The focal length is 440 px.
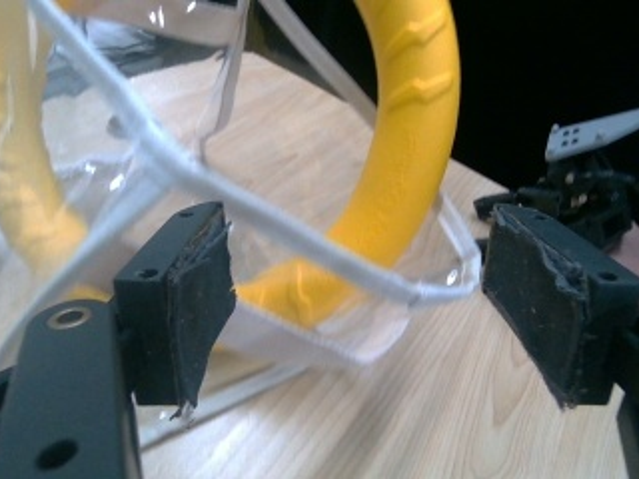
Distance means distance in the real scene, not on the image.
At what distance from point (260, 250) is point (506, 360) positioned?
211mm

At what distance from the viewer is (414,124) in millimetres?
206

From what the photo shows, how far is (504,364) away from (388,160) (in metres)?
0.209

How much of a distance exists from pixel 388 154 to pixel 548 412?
23.2 cm

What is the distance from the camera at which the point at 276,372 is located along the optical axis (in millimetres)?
285

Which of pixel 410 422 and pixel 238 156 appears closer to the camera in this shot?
pixel 410 422

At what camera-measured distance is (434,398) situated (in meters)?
0.297

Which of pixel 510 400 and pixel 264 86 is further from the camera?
pixel 264 86

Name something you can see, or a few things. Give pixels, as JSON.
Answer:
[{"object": "ring", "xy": [408, 150]}]

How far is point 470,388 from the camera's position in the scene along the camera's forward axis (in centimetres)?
30.8

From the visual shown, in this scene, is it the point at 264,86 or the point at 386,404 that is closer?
the point at 386,404

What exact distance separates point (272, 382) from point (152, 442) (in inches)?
2.99

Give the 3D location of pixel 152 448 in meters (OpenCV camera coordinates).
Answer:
(-0.091, 0.115, 0.239)

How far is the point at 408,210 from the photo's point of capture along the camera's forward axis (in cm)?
21.3

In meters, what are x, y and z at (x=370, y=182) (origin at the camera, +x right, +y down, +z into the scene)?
(0.026, -0.029, 0.217)

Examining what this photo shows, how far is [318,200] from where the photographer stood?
42.4 cm

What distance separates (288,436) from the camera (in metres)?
0.260

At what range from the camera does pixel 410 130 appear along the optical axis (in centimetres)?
20.7
